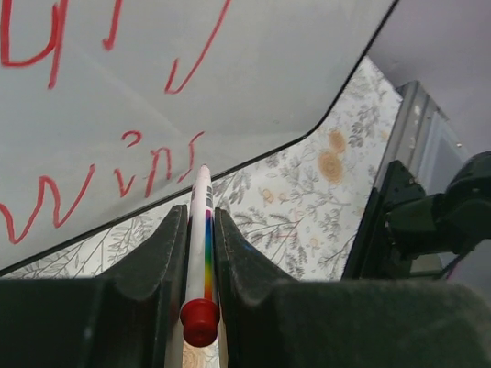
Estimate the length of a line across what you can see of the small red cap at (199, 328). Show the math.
Actual span ~ 1.1 cm
Edge pixels: (199, 299), (199, 346)
Span in the image = 346 - 299 = 47 px
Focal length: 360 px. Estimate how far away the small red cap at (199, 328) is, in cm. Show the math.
Depth = focal length * actual span / span in the image = 360 * 1.1 / 47 = 8.4 cm
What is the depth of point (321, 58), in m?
0.224
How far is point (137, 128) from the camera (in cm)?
17.0
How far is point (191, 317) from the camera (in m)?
0.088
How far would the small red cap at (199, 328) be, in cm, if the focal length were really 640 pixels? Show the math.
Depth = focal length * actual span / span in the image = 640 * 1.1 / 47 = 15.0 cm
